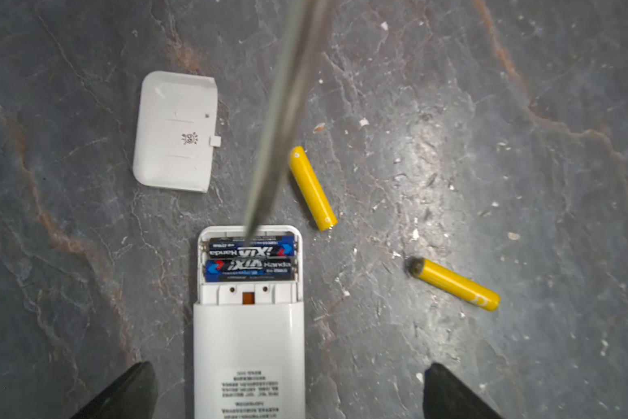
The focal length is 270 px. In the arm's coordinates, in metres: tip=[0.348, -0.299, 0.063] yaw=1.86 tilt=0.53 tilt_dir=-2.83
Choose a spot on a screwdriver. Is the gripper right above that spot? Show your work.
Screwdriver: pixel (280, 115)
Spot straight below the gripper: (285, 344)
Offset right in the image ~ -0.003 m
Offset up in the image ~ 0.112 m
Image right, in the arm's axes = (cos(yaw), sin(yaw)) = (cos(1.86), sin(1.86)) = (-0.285, 0.958)
Image up, in the arm's axes = (-sin(yaw), cos(yaw)) = (-0.958, -0.285)
Move = offset right * image right + offset up * image up = -0.003 * (-0.285, 0.958) + 0.112 * (-0.958, -0.285) = (-0.106, -0.035) m
Target = tip + move = (0.348, -0.299) + (-0.106, -0.035) = (0.242, -0.334) m
Length of the move = sqrt((-0.106)**2 + (-0.035)**2) = 0.112 m
Lined up (within 0.02 m)? 0.112 >= 0.02, so no
